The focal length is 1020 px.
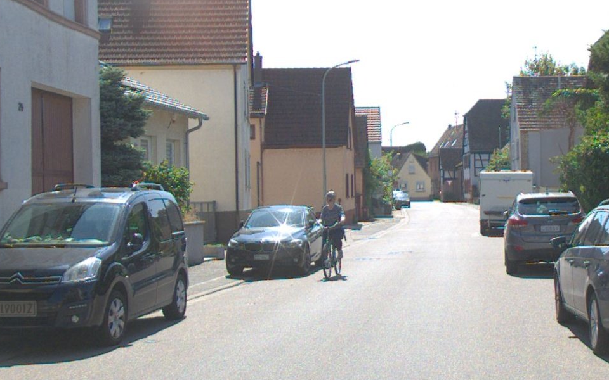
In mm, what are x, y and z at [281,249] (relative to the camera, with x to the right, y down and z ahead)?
(-500, 1254, 22713)

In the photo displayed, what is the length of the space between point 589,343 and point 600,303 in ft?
2.27

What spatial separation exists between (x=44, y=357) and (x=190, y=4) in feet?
104

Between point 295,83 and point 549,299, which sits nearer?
point 549,299

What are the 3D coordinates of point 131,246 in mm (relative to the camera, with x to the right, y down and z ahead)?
(-2073, 652, 12446)

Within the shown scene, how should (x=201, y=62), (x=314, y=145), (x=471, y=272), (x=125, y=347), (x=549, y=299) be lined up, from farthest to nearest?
(x=314, y=145)
(x=201, y=62)
(x=471, y=272)
(x=549, y=299)
(x=125, y=347)

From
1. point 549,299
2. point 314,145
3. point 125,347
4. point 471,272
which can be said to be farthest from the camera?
point 314,145

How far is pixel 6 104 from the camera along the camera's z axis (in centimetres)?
1558

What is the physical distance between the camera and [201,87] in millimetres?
39412

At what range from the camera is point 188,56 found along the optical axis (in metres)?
39.5

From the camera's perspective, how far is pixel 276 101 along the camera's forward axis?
60594 millimetres

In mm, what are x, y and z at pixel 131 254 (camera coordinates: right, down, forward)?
(-2060, 735, 12402)

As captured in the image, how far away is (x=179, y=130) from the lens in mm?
33201

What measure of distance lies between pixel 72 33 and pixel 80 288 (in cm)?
815

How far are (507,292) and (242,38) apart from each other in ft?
81.8

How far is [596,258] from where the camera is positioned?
969cm

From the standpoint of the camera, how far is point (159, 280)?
523 inches

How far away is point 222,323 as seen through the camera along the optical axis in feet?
45.1

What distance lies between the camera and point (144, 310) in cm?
1290

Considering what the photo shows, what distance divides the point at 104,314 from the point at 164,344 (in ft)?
2.59

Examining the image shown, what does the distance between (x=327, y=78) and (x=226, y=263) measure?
35.7 metres

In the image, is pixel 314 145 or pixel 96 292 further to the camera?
pixel 314 145
